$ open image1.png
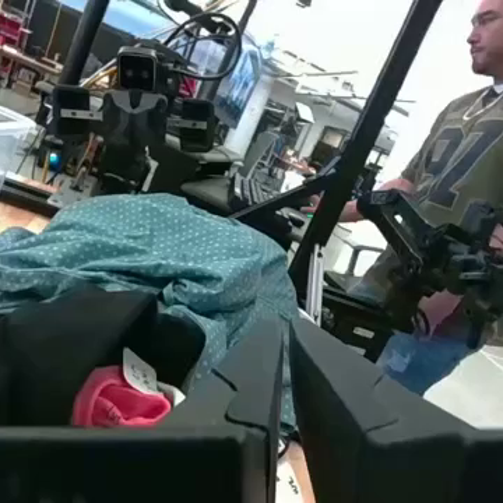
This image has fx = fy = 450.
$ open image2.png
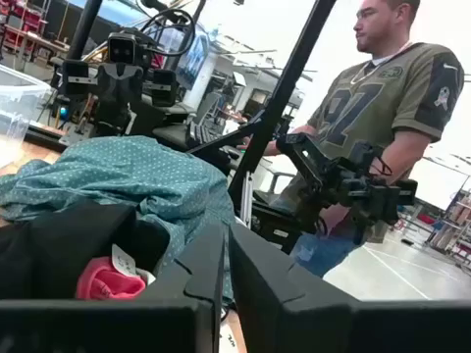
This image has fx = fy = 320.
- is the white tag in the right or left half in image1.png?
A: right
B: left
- B
